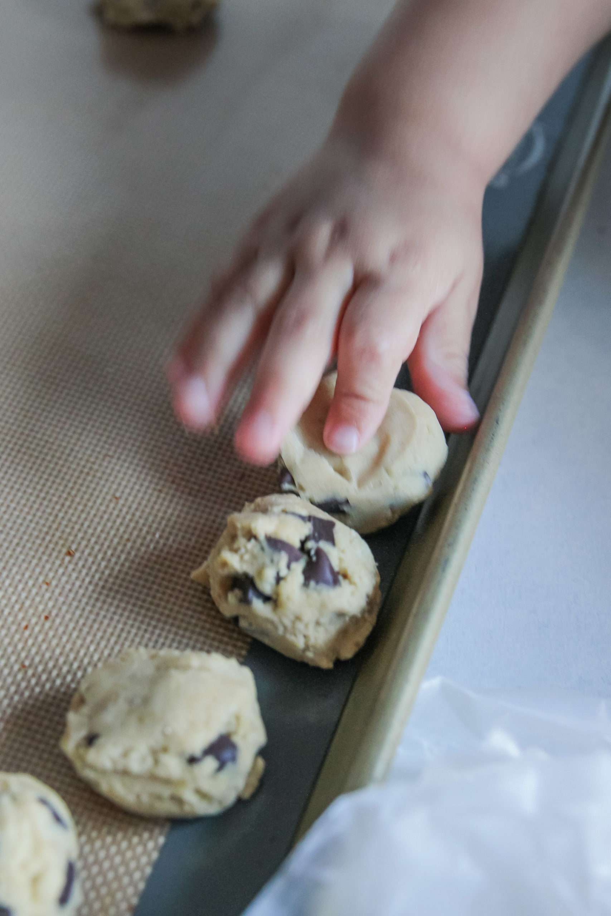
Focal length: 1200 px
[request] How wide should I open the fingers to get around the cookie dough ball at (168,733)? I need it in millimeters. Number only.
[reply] 45
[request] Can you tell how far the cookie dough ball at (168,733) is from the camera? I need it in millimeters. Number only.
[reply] 269
